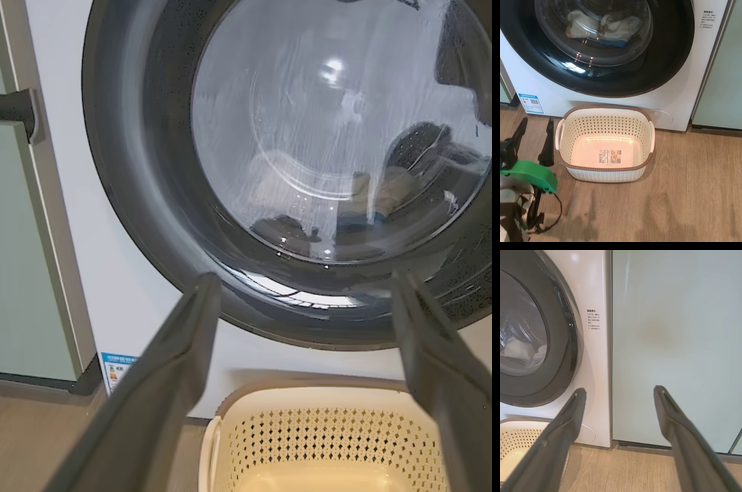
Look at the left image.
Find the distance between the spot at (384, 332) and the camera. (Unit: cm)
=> 47.3
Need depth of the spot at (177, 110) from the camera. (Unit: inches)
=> 17.2
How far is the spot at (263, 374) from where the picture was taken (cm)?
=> 62.4
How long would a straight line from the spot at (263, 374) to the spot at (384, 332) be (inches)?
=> 8.4
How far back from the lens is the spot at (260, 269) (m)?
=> 0.487
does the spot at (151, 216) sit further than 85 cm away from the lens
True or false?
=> False
